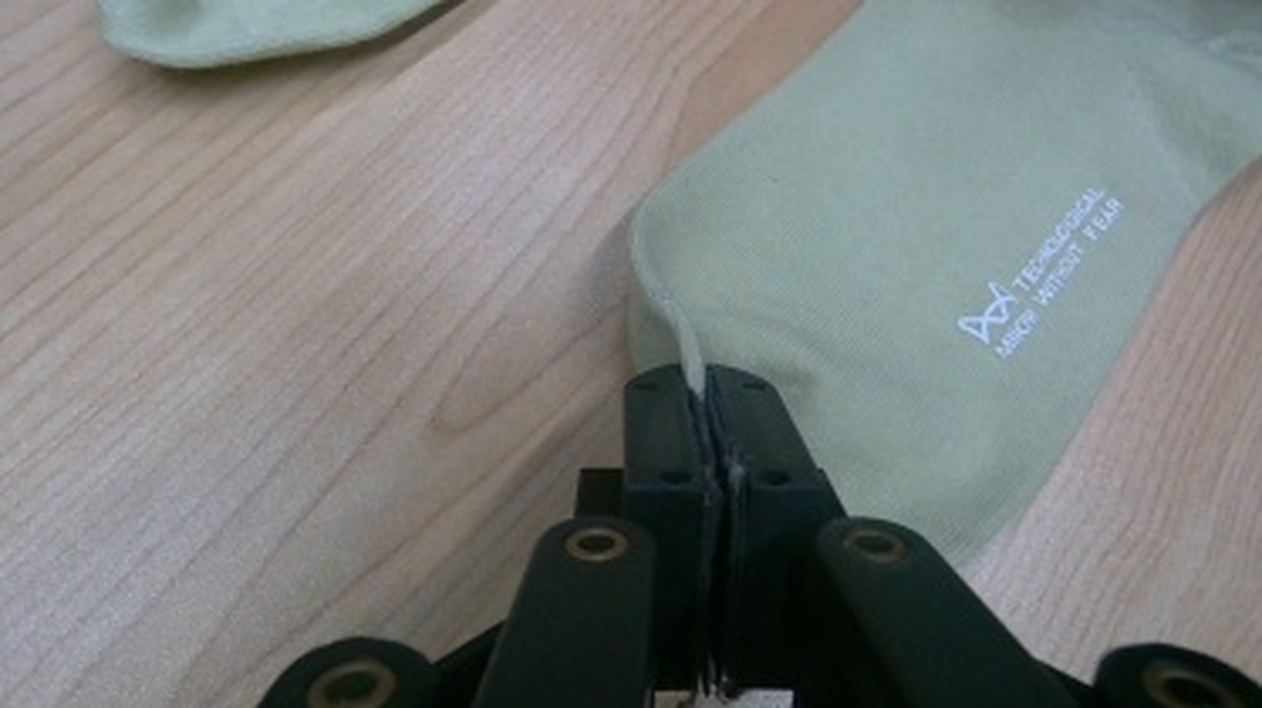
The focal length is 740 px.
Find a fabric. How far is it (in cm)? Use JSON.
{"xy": [906, 244], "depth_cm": 12.9}
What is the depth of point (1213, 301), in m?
0.14
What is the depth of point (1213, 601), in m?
0.12
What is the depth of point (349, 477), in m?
0.11
